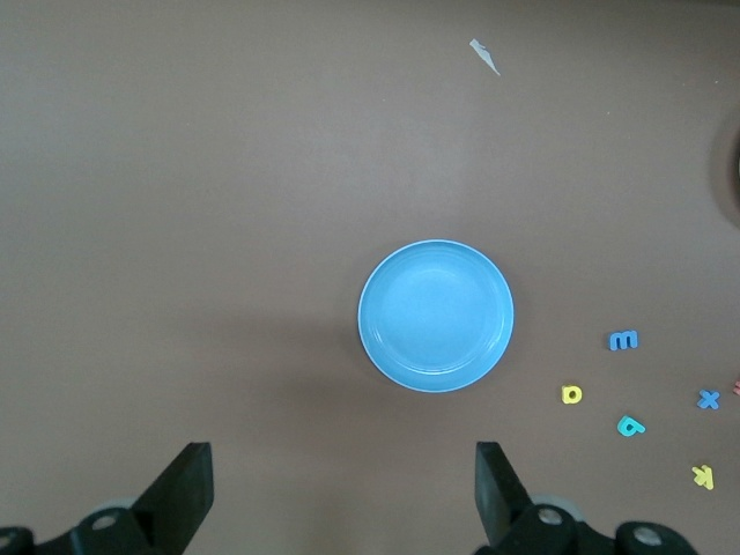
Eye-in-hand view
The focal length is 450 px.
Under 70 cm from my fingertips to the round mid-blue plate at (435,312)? yes
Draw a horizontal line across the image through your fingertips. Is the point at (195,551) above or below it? below
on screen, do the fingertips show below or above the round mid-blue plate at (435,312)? below
